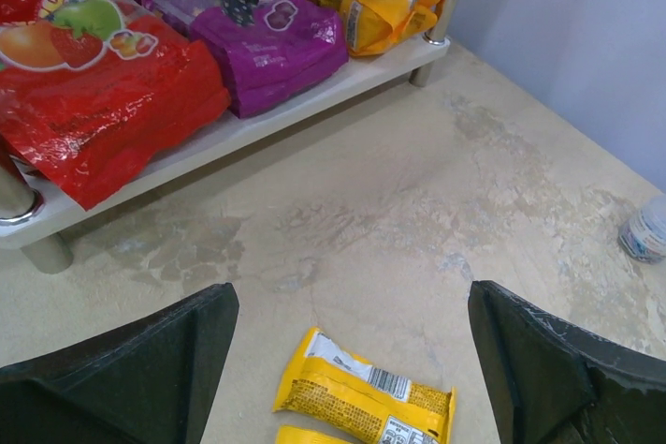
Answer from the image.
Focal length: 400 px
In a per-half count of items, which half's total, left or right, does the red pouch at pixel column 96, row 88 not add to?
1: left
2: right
2
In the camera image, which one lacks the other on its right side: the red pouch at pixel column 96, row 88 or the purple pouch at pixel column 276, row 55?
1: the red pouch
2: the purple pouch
2
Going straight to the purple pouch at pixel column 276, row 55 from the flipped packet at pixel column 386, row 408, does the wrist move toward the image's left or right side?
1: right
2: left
2
